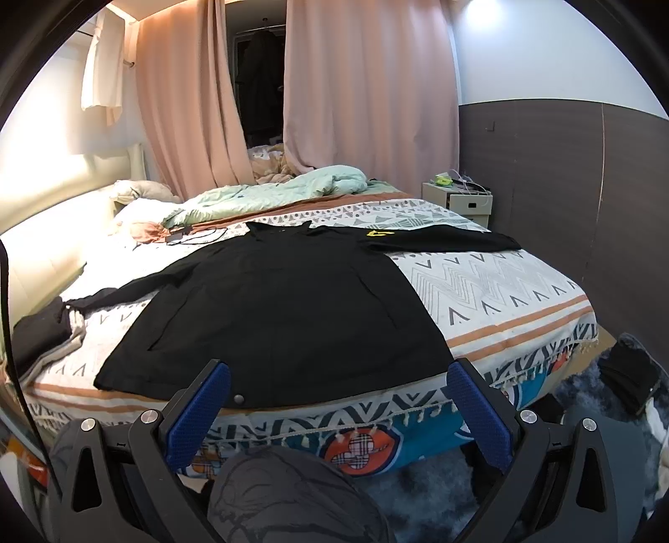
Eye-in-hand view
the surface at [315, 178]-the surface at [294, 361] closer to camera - The surface at [294, 361]
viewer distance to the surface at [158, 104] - 118.8 cm
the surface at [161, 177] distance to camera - 149.0 cm
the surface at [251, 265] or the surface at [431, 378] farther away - The surface at [251, 265]
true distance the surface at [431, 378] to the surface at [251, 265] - 48.0 cm
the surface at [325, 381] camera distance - 30.6 cm
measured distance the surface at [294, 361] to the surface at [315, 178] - 138.5 cm
